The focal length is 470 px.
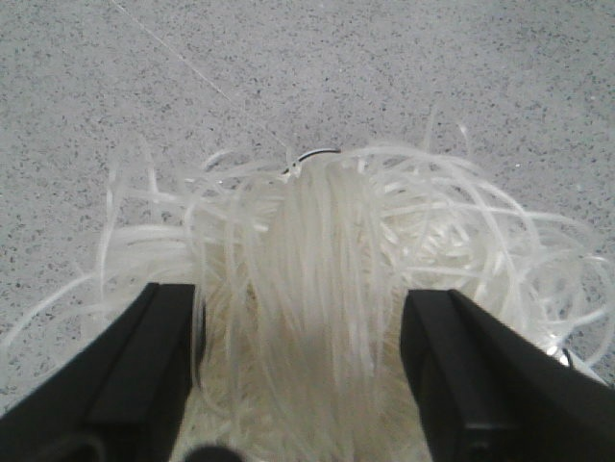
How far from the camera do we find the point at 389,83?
0.28m

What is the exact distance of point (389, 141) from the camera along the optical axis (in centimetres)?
25.5

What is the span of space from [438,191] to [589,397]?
0.09 metres

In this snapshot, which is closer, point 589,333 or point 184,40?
point 589,333

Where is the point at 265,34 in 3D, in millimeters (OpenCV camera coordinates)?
(-26, -107, 290)

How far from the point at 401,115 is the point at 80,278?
0.18m

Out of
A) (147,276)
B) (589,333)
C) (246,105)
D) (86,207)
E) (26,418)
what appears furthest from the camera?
(246,105)

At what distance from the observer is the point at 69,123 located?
0.856ft

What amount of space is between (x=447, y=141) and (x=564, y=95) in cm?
7.7

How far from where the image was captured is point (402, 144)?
255 millimetres

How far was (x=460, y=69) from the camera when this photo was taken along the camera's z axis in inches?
11.00

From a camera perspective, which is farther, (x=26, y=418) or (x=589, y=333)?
(x=589, y=333)

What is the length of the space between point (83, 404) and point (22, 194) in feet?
0.68

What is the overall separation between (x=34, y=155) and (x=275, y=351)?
0.20 metres

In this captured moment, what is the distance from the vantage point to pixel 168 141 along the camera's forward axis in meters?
0.26

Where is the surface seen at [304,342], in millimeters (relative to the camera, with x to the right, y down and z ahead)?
(-1, 35, 124)

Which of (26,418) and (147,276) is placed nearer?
(26,418)

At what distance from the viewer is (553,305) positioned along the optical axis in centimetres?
21.2

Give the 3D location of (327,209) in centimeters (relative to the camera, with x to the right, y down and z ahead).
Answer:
(0.5, 0.0, 13.4)

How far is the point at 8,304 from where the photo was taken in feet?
0.71

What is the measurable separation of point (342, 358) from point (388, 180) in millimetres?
56

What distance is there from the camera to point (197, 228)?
150 millimetres

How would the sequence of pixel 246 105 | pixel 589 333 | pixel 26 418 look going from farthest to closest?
pixel 246 105, pixel 589 333, pixel 26 418
